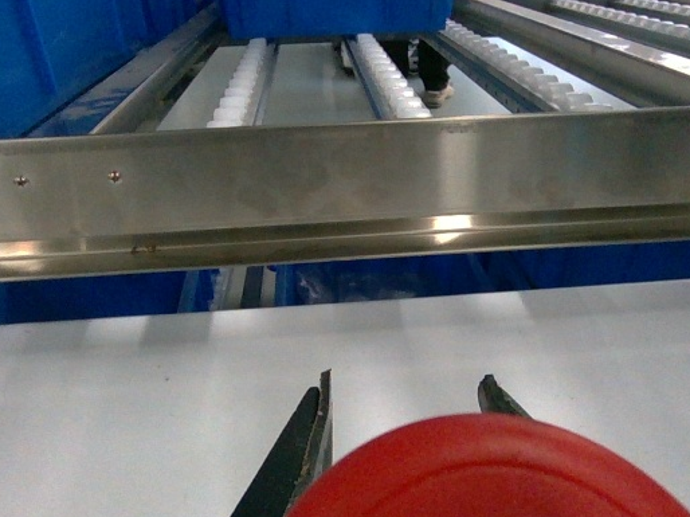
**Question:** Give the depth of the spot at (95,506) relative to the camera.
**Answer:** 330 mm

**Question:** how far away is the spot at (176,501) from the camera in this shot
**Answer:** 332 mm

**Question:** Of the two, the spot at (588,398) and the spot at (631,482), which one is farther back?
**Answer:** The spot at (588,398)

**Question:** How far is the spot at (500,208) from me, looking through this camera?
**Answer:** 371 mm

